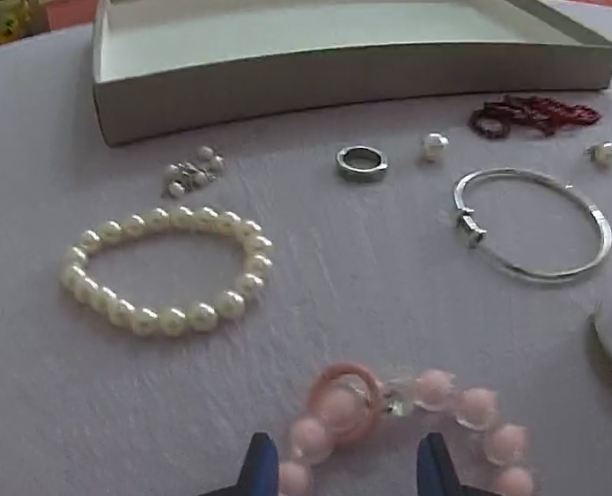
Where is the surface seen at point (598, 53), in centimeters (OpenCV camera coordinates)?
(19.0, -13.7, 30.7)

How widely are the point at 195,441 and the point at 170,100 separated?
169 mm

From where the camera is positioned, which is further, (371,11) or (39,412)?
(371,11)

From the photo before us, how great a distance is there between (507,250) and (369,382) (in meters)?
0.090

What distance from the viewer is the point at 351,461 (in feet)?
0.450

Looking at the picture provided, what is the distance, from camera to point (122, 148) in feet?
0.836

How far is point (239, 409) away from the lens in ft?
0.490

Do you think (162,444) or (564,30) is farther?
(564,30)

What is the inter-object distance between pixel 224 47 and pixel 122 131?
0.407 feet

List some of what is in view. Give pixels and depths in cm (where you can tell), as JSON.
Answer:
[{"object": "silver ring", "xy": [362, 160]}, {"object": "white pearl bracelet", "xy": [166, 270]}, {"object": "open grey tray", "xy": [351, 76], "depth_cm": 27.3}, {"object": "silver bangle", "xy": [536, 226]}]

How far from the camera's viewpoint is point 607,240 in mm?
203

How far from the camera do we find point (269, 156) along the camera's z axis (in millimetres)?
247

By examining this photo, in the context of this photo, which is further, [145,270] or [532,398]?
[145,270]

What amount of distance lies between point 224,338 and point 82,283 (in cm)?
5.6

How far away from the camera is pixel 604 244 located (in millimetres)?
202

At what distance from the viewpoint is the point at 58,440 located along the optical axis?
14.0cm

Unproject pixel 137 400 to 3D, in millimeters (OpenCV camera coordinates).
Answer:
(-51, 44, 151)

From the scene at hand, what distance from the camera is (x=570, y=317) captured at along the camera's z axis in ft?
0.574
